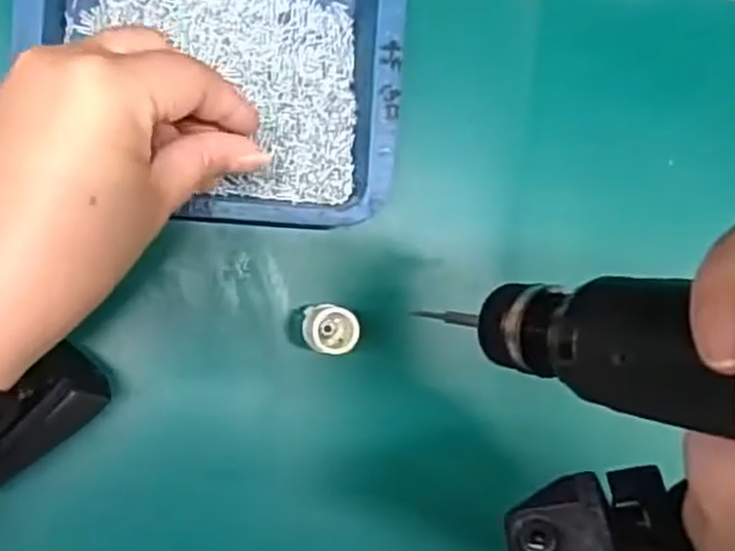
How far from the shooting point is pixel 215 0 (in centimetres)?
31.7

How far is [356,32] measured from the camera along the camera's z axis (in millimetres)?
333

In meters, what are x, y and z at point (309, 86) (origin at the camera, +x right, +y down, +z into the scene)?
(-0.027, -0.083, 0.326)

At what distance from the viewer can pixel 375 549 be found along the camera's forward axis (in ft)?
1.215

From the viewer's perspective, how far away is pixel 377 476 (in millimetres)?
376

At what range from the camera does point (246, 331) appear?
358 millimetres

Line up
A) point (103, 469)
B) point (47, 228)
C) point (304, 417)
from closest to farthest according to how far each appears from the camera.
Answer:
1. point (47, 228)
2. point (103, 469)
3. point (304, 417)

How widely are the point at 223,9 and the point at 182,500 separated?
0.229 meters

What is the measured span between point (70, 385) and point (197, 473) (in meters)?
0.118

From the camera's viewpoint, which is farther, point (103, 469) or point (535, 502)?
point (103, 469)

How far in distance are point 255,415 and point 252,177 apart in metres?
0.122

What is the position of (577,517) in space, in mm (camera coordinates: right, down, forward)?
(56, 67, 211)

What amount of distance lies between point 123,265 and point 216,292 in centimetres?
11.5

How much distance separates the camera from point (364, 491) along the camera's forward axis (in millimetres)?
375

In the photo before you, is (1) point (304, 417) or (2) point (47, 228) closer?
(2) point (47, 228)

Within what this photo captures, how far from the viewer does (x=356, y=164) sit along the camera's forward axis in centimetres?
32.5

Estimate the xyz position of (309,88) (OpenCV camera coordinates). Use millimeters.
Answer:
(-27, -82, 326)

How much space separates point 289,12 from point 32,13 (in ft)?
0.356

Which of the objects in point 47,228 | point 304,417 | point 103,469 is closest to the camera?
point 47,228

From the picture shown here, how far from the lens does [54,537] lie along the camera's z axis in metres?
0.312

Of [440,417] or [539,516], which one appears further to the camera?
[440,417]

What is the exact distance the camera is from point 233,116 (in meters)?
0.269

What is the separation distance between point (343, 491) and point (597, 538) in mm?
188
